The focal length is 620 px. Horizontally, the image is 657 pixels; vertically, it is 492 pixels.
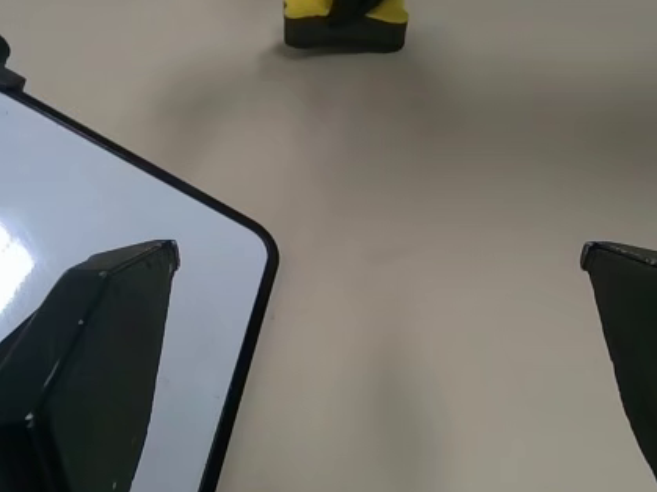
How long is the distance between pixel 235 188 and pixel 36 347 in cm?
21.9

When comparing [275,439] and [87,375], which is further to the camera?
[275,439]

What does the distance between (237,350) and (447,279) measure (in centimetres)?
8.1

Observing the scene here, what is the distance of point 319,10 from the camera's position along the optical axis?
34.0 cm

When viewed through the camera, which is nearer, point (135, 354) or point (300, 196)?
point (135, 354)

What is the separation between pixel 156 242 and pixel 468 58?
27.9 centimetres

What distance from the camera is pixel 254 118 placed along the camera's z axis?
32.0 centimetres

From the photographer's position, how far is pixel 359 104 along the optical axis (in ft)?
1.045

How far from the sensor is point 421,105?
0.313m

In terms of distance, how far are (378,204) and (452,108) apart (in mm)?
79

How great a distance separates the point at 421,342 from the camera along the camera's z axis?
0.703 feet

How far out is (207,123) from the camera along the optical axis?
321 millimetres

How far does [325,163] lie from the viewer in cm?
28.7

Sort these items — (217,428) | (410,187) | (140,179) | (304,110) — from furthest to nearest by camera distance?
1. (304,110)
2. (410,187)
3. (140,179)
4. (217,428)

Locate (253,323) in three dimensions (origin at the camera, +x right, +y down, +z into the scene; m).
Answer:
(-0.027, 0.027, 0.220)

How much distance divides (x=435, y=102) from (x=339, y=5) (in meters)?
0.078

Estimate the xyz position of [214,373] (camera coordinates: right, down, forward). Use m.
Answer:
(-0.037, 0.041, 0.200)

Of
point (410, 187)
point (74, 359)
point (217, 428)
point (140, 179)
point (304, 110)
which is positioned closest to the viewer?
point (74, 359)

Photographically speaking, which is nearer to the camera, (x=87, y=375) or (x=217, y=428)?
(x=87, y=375)

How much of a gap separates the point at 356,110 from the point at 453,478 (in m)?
0.194

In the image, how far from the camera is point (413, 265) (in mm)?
239

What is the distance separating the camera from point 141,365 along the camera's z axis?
0.086m

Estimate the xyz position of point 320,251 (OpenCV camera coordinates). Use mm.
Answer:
(-3, 2, 248)
